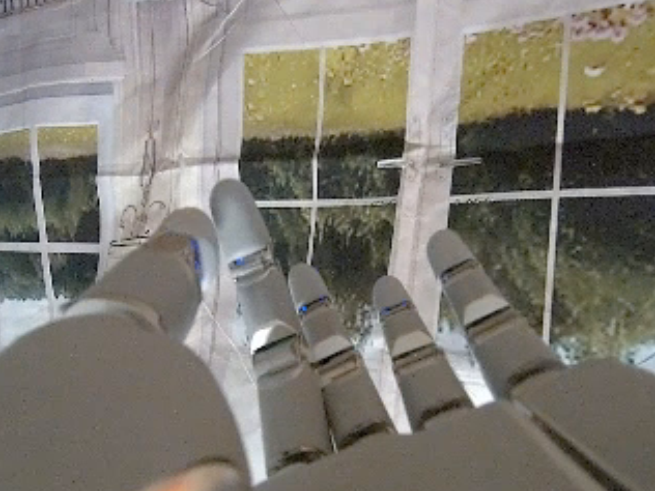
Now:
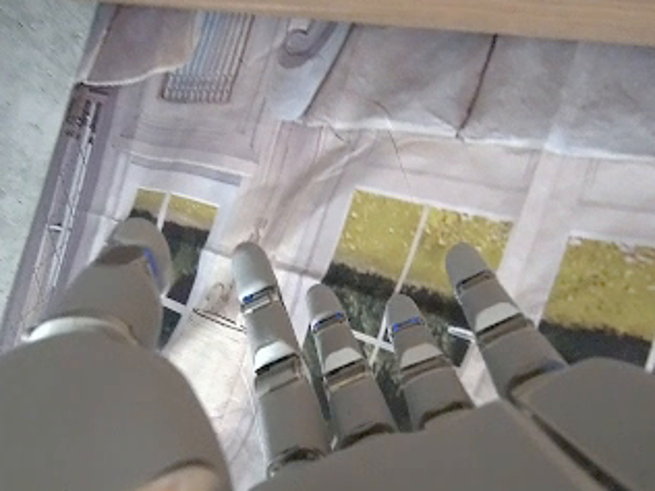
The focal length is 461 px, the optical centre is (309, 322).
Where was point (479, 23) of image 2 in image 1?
out of view
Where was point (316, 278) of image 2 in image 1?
[232, 162]
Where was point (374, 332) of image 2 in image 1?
[307, 194]
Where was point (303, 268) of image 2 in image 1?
[215, 156]
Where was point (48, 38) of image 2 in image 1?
out of view
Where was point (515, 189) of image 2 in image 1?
[403, 2]
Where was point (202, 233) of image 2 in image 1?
[89, 159]
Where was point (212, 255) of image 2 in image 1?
[109, 179]
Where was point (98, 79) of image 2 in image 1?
out of view
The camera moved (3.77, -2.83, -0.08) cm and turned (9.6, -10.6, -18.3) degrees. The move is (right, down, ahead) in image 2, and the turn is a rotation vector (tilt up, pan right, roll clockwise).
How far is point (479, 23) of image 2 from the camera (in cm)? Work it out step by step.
Same point in image 1: out of view, so can't triangulate
Depth by eye ≈ 41.7 cm
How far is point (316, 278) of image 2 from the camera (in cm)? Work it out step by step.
Same point in image 1: (232, 162)
Lens distortion: small, but non-square pixels can throw off triangulation
Depth by eye ≈ 46.3 cm
